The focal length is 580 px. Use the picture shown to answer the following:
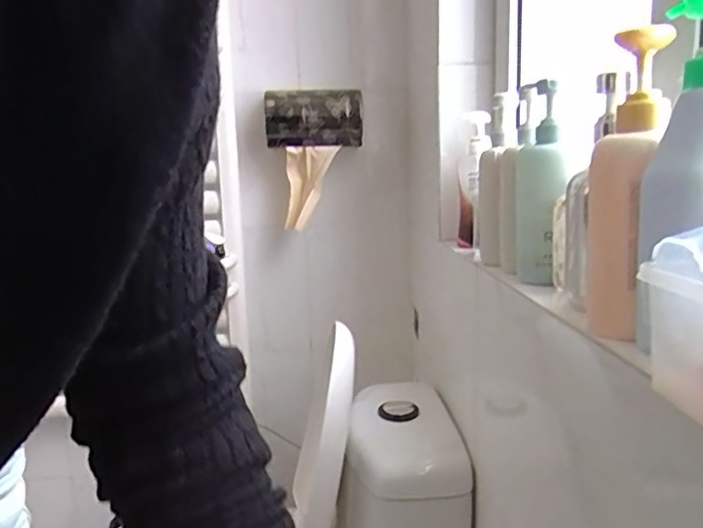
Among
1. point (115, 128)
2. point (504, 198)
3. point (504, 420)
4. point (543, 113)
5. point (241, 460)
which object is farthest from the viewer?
point (504, 420)

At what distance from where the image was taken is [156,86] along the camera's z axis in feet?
0.678

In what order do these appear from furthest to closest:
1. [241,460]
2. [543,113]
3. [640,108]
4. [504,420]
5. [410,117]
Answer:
[410,117], [504,420], [543,113], [640,108], [241,460]

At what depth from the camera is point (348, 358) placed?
2.808 ft

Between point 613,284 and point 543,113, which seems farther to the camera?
point 543,113

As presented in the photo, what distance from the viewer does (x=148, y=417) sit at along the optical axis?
12.40 inches

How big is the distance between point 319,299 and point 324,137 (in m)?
0.396

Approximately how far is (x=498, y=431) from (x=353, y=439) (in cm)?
22.2

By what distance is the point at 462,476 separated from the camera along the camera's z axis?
792 millimetres

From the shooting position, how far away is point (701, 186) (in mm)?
349

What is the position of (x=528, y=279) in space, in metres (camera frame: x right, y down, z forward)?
(0.192, 0.017, 0.629)

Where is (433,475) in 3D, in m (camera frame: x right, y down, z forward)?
(0.116, 0.298, 0.815)

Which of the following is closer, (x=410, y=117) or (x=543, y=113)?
(x=543, y=113)

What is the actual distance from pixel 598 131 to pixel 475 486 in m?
0.499

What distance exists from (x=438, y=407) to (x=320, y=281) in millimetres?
522

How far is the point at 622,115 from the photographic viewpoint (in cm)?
42.2

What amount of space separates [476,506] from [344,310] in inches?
24.66

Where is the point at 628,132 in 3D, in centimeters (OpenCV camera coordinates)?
(20.0, -9.5, 41.8)

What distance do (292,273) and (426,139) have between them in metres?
0.476

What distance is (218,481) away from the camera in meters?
0.319

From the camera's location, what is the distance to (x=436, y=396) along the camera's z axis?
3.176ft

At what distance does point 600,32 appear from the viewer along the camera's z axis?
2.022 feet

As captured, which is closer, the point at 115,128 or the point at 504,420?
the point at 115,128
